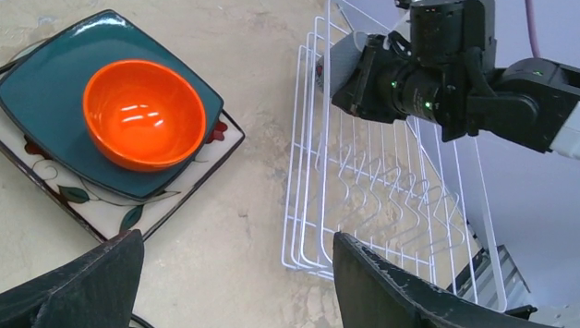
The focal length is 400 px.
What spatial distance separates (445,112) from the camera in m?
0.40

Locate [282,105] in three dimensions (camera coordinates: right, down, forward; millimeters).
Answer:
(-13, -88, 612)

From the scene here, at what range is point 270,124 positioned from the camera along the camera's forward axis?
0.58 meters

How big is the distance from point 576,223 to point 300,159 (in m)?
0.49

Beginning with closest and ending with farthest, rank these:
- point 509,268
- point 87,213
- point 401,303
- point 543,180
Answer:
point 401,303 < point 87,213 < point 543,180 < point 509,268

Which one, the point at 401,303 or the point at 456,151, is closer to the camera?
the point at 401,303

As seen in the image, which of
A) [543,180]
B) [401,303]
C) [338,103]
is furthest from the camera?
[543,180]

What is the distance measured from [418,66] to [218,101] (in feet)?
0.73

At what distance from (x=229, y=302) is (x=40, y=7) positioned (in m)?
0.41

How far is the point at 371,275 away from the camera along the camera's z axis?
0.329ft

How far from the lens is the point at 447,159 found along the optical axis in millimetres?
809

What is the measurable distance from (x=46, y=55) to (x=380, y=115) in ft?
1.24

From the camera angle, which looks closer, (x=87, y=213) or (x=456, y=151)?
(x=87, y=213)

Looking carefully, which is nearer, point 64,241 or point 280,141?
point 64,241

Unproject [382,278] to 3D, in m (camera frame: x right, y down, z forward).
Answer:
(0.022, 0.027, 0.097)

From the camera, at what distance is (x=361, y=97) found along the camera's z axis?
0.49 m

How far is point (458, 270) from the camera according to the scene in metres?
0.70

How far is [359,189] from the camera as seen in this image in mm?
633

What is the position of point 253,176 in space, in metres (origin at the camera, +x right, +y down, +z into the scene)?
(-0.049, 0.017, 0.527)

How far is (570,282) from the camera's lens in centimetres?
73.5

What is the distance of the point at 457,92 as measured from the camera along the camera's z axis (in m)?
0.39

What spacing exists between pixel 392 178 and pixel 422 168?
9.5 cm

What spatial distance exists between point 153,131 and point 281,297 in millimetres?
250
